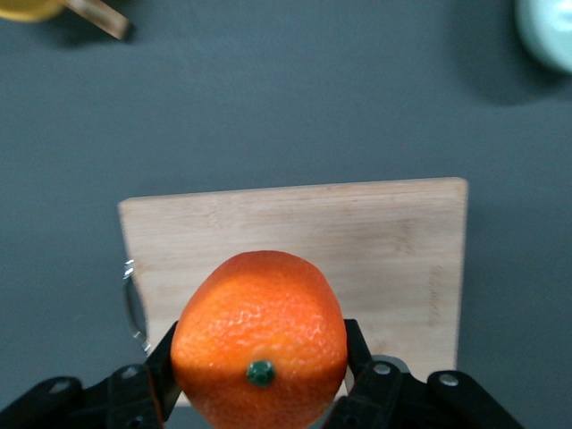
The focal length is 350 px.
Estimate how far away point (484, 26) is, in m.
0.298
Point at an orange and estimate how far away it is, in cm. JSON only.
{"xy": [259, 349], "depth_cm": 11.7}
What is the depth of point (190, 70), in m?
0.314
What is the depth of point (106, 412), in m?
0.092
